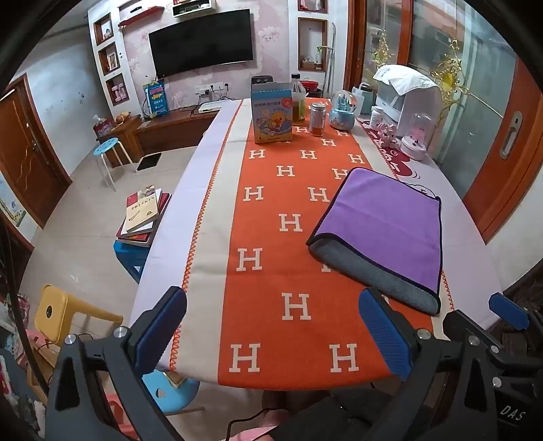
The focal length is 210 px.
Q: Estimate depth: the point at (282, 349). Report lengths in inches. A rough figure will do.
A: It's about 11 inches away.
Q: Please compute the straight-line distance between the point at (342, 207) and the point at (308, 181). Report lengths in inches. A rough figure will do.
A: 5 inches
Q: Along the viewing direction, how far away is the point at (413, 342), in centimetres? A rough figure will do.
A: Somewhere near 6 centimetres.
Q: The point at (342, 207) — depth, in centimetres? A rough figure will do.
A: The depth is 44 centimetres.
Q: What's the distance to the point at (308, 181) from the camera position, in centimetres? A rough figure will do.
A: I'd estimate 50 centimetres.
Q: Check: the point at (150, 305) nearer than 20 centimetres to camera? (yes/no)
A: No.
